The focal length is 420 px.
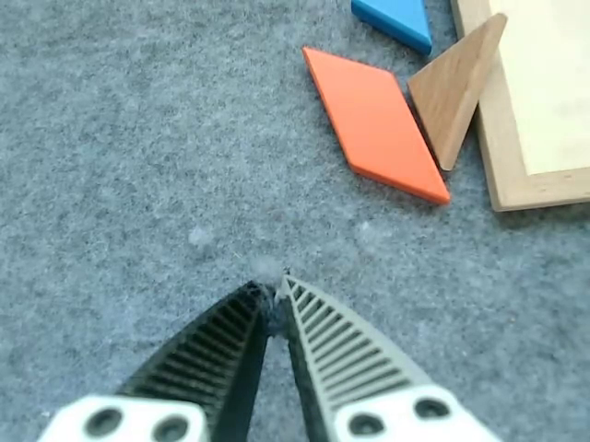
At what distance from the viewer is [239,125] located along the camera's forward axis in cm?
16.3

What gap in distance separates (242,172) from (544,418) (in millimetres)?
128

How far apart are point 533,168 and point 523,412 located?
7.5cm

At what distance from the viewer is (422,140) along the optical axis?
13.9 cm

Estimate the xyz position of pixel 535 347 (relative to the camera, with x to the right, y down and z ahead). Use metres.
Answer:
(0.074, 0.039, 0.129)

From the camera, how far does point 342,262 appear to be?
5.74 inches

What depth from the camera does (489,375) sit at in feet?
0.43

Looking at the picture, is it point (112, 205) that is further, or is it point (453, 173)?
point (112, 205)

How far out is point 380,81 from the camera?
145 mm

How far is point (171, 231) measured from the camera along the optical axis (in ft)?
0.53

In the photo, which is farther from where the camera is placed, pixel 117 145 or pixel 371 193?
pixel 117 145

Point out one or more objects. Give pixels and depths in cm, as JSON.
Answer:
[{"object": "wooden triangle", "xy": [456, 88], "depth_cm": 13.5}, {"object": "orange parallelogram", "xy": [372, 125], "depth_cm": 14.3}]

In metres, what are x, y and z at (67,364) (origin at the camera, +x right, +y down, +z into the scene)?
(-0.087, 0.054, 0.160)

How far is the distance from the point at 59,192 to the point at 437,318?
15.6 cm

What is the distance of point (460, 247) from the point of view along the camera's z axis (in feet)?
0.46

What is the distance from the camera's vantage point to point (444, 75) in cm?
13.7
